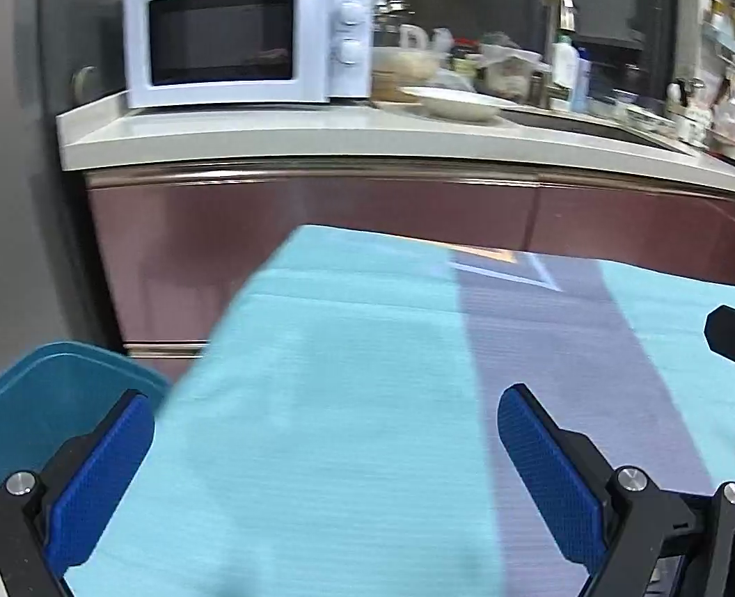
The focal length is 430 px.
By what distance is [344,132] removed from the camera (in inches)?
22.67

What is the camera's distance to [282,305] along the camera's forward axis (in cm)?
34.4

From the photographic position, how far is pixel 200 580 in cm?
15.5

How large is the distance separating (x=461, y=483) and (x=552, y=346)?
156 mm

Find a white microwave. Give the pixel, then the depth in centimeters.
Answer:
(244, 36), 61.9 centimeters

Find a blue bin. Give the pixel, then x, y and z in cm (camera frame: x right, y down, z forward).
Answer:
(41, 412), at (-33.3, 12.7, 33.9)

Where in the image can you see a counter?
[320,133]

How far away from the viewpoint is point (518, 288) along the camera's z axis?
0.394m

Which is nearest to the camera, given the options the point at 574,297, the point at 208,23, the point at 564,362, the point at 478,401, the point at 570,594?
the point at 570,594

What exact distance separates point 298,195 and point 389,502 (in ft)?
1.619

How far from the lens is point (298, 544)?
18.1cm

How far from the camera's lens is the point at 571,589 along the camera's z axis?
0.526ft

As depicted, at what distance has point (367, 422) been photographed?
0.252 meters

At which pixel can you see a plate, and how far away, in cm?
(452, 101), 69.2 cm

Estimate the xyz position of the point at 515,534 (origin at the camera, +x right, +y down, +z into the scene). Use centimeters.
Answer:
(8.0, 12.3, 19.1)

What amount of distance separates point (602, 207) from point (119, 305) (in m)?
0.910

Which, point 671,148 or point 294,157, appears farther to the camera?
point 671,148

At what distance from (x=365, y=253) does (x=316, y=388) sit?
0.188 m

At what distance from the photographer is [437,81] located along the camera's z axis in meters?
1.020

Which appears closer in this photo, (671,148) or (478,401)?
(478,401)

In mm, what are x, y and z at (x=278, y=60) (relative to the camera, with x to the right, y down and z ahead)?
(-146, -407, 642)
